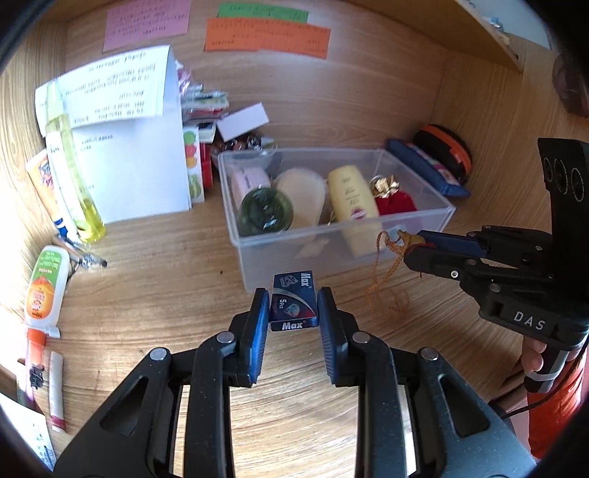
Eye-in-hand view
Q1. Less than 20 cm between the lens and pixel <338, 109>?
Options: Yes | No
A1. No

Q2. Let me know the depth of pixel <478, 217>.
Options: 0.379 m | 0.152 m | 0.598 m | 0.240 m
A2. 0.379 m

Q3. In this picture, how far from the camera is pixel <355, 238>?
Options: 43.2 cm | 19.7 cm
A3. 19.7 cm

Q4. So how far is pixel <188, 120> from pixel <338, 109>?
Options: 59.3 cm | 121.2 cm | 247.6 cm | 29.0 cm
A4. 29.0 cm

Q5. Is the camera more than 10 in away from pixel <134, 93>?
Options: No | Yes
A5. No

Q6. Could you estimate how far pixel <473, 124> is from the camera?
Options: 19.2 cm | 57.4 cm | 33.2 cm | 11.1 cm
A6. 33.2 cm

